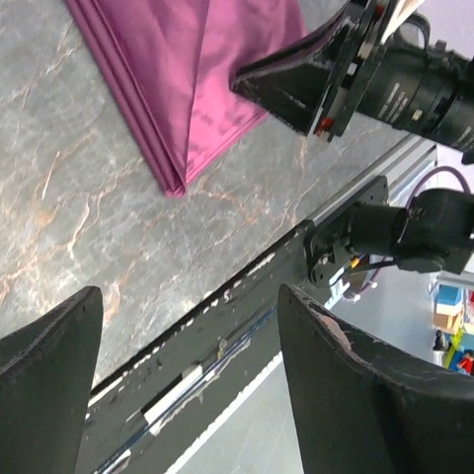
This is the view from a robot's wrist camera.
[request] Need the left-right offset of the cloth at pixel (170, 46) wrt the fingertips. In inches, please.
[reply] 0.6 inches to the left
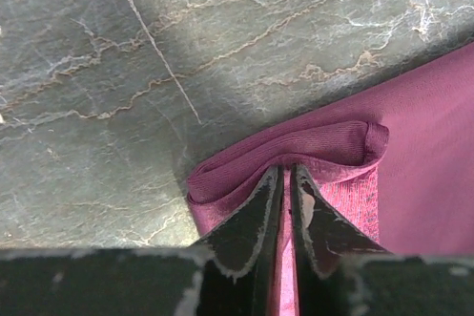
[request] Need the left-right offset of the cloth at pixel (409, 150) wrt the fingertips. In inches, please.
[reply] 2.2 inches to the right
